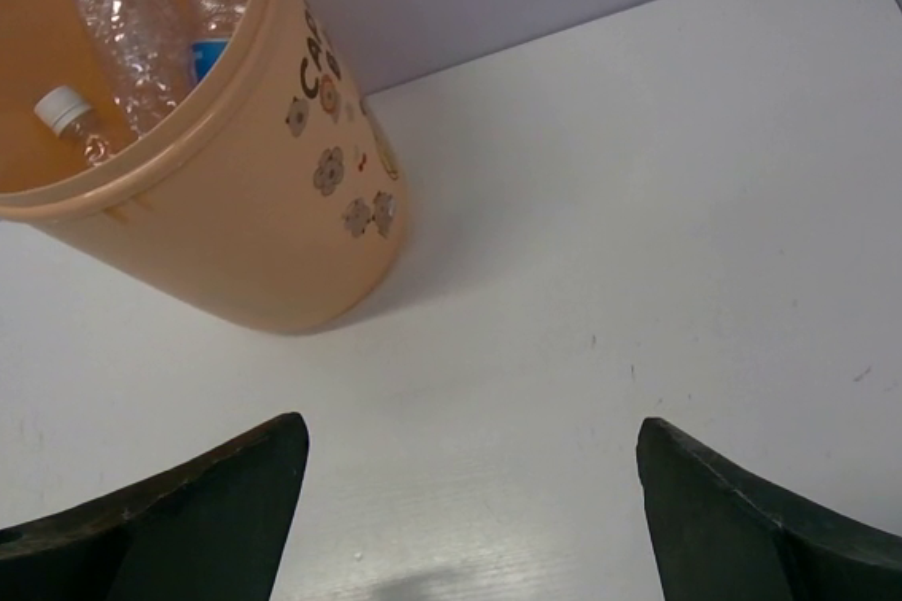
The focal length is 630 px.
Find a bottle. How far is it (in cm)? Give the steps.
Position in the image: (67, 113)
Endpoints: (64, 139), (94, 111)
Apparent size = √((94 − 64)² + (139 − 111)²) = 41 px
Actual size ≈ 2.8 cm
Distance from the camera = focal length × actual size / apparent size = 630 × 2.8 / 41 = 43.0 cm
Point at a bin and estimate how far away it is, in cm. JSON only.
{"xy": [258, 205], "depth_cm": 36.4}
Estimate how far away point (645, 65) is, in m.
0.514
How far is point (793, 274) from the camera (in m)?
0.433
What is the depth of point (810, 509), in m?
0.088
